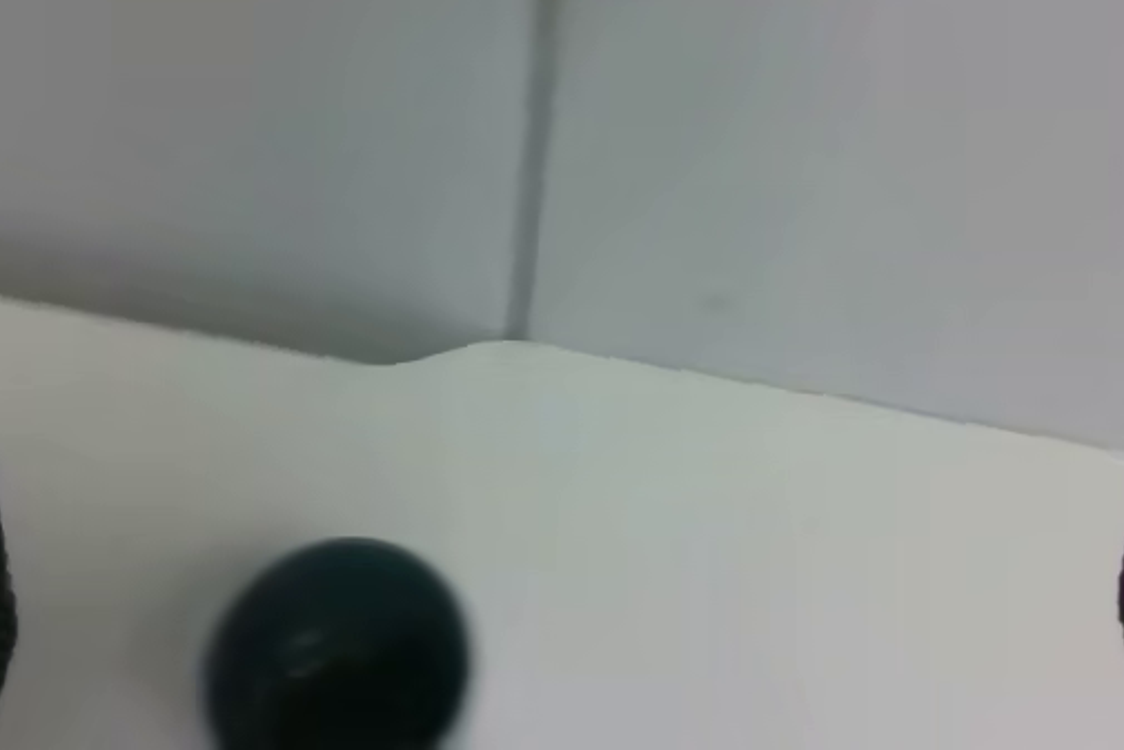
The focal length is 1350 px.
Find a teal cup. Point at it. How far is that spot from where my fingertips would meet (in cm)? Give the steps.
Where the fingertips would meet: at (571, 555), depth ≈ 12.0 cm
Teal cup: at (337, 655), depth ≈ 37.9 cm
Ahead = object depth − fingertip depth = 37.9 − 12.0 = 25.9 cm
Right of the fingertips ≈ -6.0 cm
Down from the fingertips ≈ 9.2 cm
Distance = √(ahead² + right² + down²) = √(25.9² + (-6.0)² + 9.2²) = 28.1 cm
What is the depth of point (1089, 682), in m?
0.471
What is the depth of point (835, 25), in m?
0.404
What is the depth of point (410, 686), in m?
0.359
